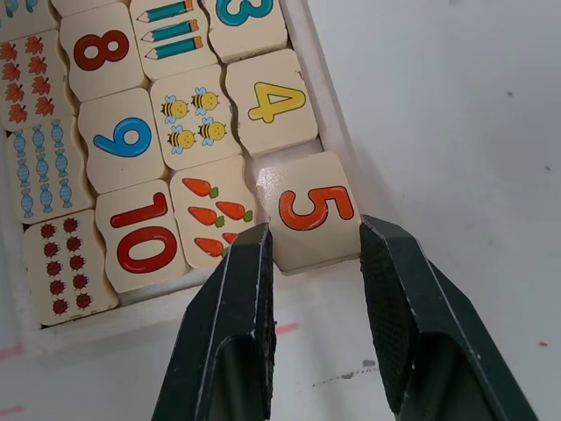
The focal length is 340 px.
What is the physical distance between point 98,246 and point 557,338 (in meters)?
0.16

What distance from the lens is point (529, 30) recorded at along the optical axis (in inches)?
4.91

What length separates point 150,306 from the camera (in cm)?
12.1

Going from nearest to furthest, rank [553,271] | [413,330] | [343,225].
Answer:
1. [413,330]
2. [343,225]
3. [553,271]

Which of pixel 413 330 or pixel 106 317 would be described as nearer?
pixel 413 330

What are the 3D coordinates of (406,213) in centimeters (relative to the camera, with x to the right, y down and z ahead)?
(4.5, 0.1, 12.1)

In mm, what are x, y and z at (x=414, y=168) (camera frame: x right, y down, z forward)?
(48, -15, 122)

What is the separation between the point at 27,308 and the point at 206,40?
118mm

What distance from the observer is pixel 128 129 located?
0.12m

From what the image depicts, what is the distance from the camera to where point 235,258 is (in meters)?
0.08

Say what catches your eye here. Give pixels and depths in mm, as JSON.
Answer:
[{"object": "carrot tile", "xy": [213, 213], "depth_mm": 120}]

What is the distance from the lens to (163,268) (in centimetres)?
11.9

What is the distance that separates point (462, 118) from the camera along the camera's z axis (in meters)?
0.12

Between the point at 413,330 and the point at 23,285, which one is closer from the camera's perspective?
the point at 413,330

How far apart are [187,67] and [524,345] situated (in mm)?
154

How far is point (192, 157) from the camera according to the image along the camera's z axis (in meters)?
0.12

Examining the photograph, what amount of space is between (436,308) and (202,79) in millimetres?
107

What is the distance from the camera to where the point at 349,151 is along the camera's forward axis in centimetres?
12.3
